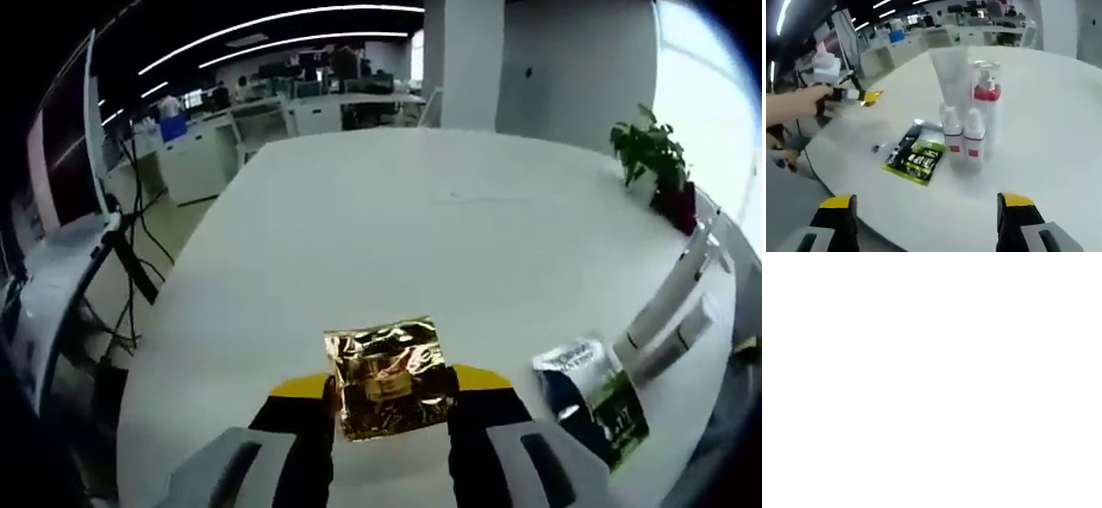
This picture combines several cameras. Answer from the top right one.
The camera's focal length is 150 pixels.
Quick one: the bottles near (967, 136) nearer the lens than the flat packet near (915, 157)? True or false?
true
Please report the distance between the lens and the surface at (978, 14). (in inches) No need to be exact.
134in
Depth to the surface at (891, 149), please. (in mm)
343mm
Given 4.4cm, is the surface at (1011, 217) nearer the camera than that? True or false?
false
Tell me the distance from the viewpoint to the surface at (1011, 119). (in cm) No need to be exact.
33cm
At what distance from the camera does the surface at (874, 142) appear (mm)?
375mm
